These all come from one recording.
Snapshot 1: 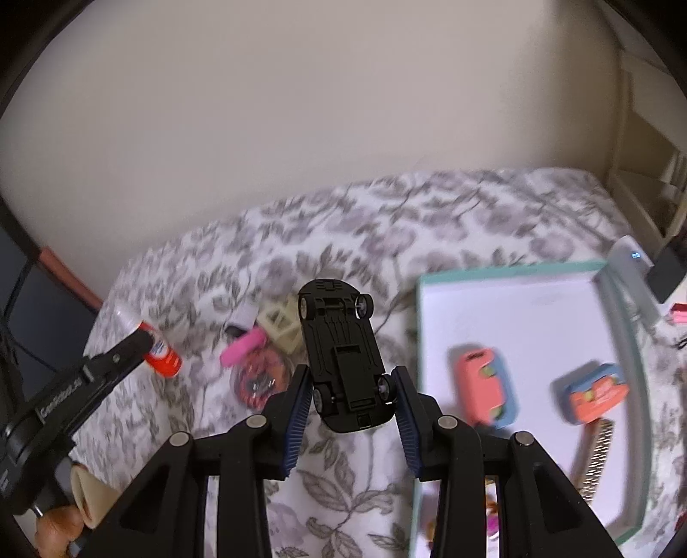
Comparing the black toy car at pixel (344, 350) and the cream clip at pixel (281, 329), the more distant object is the cream clip.
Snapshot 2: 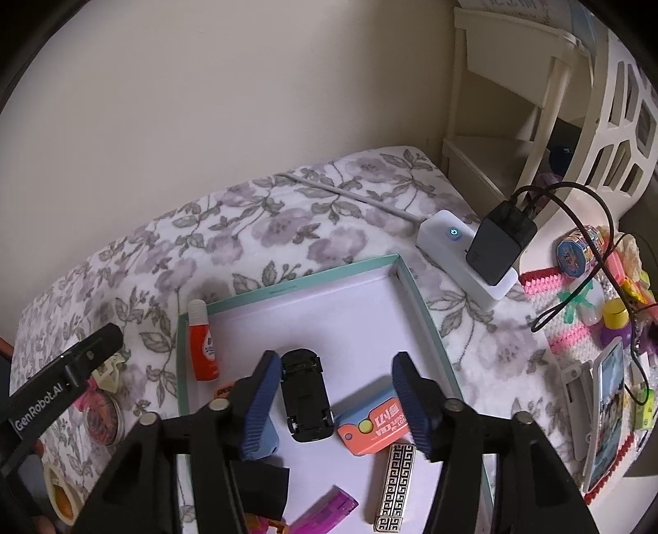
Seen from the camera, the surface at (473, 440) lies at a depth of 5 centimeters.
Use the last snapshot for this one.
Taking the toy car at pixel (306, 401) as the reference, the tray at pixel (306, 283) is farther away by 6 centimeters.
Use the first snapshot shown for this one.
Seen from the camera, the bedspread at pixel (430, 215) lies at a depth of 32 centimeters.
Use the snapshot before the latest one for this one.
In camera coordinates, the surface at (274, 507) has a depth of 19 centimeters.
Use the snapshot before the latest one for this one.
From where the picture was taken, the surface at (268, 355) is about 25 centimeters away.
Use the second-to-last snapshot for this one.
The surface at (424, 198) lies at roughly 34 centimeters from the camera.
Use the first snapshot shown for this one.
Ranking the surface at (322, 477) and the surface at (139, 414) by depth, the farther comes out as the surface at (139, 414).
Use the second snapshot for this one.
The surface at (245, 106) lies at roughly 28 centimeters from the camera.
